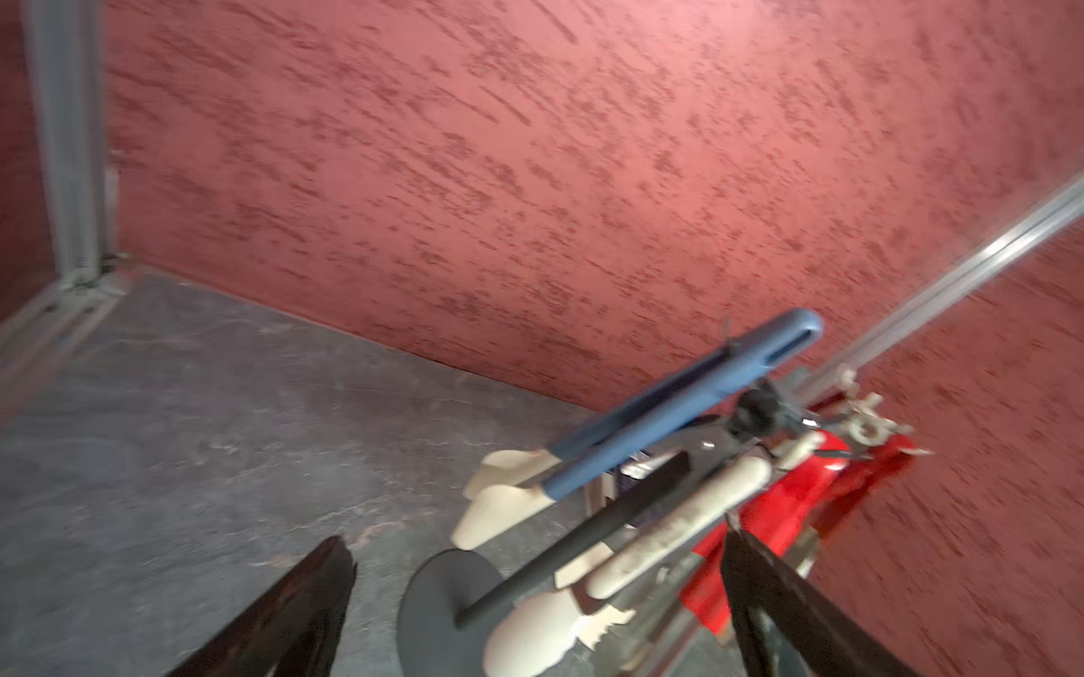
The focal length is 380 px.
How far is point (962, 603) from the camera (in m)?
0.595
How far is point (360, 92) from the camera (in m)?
0.402
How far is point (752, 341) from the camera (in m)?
0.189
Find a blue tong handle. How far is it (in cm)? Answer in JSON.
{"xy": [762, 348], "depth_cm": 18.5}
